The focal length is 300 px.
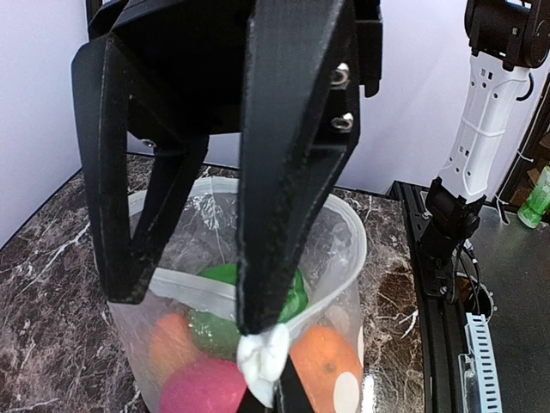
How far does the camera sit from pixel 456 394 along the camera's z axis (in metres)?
0.27

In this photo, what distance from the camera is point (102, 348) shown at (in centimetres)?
29.6

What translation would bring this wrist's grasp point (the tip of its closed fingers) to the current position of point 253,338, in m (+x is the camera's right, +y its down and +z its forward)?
(-0.006, -0.021, -0.023)

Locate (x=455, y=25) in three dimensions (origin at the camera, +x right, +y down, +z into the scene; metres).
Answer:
(0.356, -0.345, 0.405)

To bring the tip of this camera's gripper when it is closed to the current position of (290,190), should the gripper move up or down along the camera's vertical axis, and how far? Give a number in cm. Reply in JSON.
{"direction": "up", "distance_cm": 5.7}

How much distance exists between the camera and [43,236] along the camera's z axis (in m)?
0.42

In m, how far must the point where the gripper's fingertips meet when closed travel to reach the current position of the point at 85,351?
0.33

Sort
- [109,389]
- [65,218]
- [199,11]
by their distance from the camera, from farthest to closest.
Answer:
[65,218], [109,389], [199,11]

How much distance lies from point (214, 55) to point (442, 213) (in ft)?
1.32

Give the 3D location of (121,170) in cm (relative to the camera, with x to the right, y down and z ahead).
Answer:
(-4.1, -1.0, 7.5)

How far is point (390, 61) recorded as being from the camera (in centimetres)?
48.2

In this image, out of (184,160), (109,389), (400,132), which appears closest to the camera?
(184,160)

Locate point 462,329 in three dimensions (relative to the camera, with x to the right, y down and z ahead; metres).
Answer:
(0.286, 0.179, 0.342)

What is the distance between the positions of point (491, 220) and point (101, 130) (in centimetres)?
73.0

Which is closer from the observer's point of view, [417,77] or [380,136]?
[417,77]

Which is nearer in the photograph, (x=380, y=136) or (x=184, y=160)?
(x=184, y=160)

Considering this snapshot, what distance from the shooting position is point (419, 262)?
43.2cm

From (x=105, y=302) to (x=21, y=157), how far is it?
356 millimetres

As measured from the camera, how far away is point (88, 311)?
334 millimetres

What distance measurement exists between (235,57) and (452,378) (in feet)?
1.38

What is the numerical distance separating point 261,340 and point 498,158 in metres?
0.72

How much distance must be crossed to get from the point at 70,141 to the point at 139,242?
0.65 m

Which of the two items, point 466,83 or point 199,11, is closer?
point 199,11

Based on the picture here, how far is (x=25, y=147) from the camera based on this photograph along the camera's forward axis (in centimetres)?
43.7

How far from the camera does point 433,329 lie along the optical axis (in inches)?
13.62

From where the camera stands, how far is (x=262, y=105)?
0.05 meters

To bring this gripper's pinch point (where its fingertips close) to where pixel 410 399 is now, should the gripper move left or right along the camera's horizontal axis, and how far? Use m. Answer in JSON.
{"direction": "right", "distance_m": 0.167}
